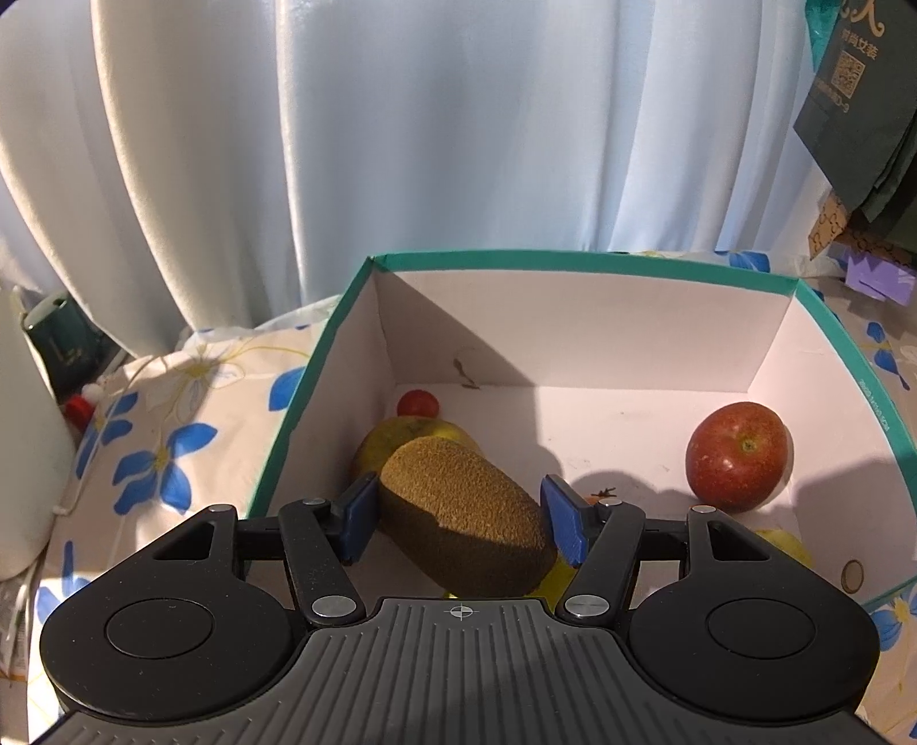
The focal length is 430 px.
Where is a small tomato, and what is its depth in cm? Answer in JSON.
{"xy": [418, 405], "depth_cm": 26.6}
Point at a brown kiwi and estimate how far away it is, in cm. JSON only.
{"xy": [464, 509], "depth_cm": 12.3}
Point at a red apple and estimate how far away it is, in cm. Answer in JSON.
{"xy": [739, 463], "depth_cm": 19.3}
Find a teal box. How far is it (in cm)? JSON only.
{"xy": [573, 259], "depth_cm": 22.9}
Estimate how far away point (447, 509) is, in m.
0.124
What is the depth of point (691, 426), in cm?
26.5
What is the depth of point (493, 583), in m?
0.116
